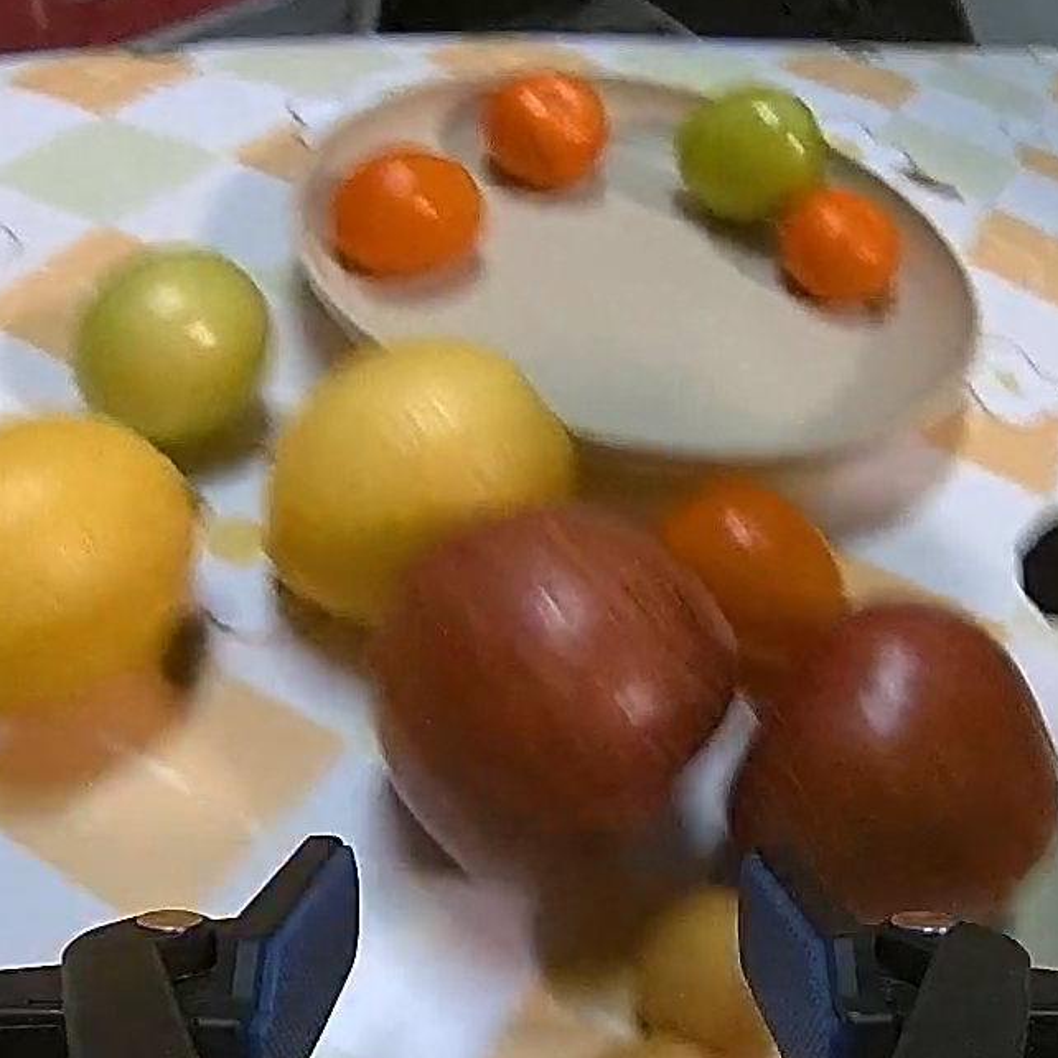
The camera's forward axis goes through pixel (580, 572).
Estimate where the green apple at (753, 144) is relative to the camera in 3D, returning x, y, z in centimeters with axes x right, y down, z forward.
(6.4, -13.3, 35.9)
